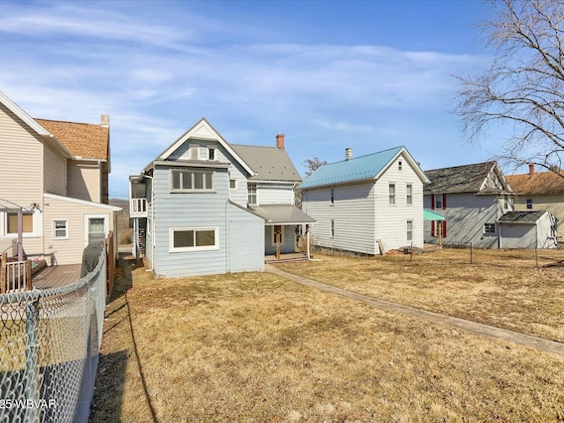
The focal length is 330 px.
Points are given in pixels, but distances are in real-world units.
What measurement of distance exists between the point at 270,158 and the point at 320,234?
27.9 feet

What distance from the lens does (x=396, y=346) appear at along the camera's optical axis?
7.98 m

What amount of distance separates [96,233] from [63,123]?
34.9ft

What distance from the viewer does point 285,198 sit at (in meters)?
27.6

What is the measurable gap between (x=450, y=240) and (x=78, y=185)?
105ft

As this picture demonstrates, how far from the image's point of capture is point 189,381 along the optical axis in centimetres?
654

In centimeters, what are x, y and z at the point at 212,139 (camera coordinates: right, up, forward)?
(-411, 431, 1972)

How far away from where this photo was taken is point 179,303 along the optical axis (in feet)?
39.9

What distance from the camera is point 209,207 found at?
57.9 ft

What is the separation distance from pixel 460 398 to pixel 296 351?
354 centimetres

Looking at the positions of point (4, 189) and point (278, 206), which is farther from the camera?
point (278, 206)

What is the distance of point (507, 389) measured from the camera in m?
5.98

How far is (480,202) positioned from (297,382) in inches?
1190

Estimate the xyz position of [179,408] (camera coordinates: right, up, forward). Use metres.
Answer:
(-1.76, -3.38, 5.67)

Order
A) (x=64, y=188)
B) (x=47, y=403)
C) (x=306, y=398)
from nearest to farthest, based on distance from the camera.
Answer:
1. (x=47, y=403)
2. (x=306, y=398)
3. (x=64, y=188)

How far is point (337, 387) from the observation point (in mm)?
6194

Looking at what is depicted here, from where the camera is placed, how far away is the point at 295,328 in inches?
372

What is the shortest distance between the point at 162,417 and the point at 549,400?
6.69 meters

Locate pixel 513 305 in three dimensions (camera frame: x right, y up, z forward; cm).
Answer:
(821, -332, 1128)

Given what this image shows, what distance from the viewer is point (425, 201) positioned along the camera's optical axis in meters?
34.9

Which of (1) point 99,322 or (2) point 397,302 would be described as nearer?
(1) point 99,322

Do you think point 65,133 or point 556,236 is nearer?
point 65,133

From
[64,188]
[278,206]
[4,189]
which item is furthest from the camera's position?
[278,206]
